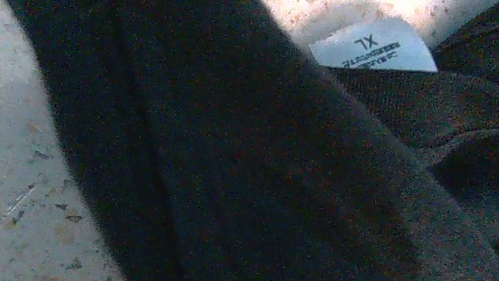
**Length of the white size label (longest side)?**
31 mm

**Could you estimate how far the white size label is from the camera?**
110 mm

